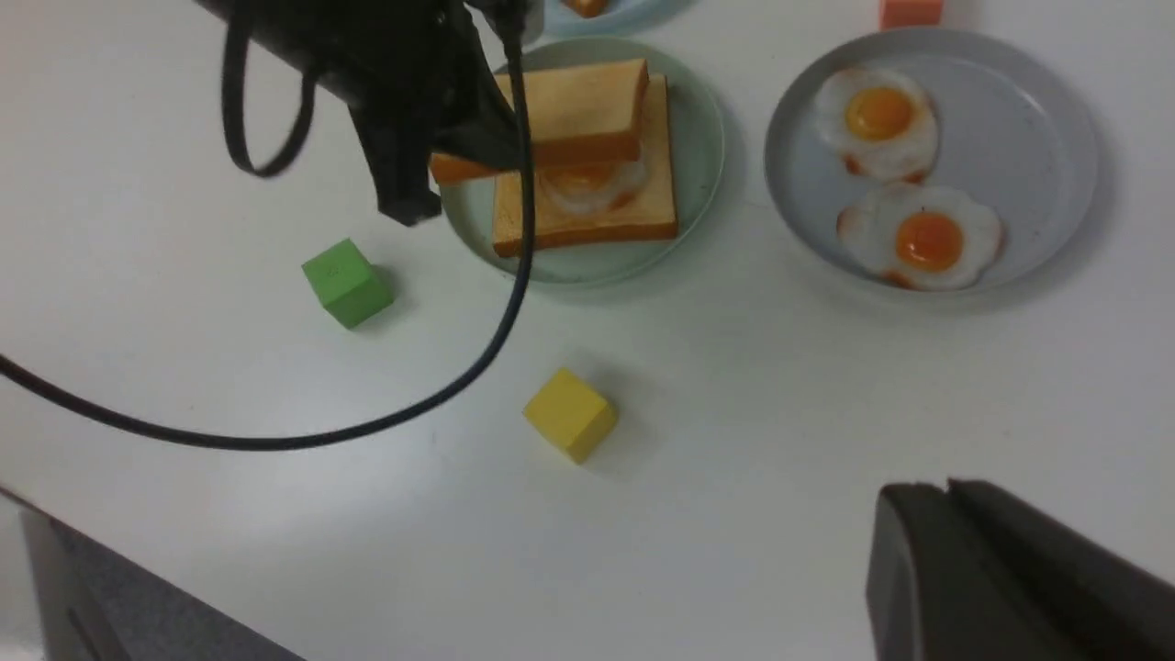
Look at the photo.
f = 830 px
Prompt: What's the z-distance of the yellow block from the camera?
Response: 17.8 inches

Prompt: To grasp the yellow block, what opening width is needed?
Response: 1.8 inches

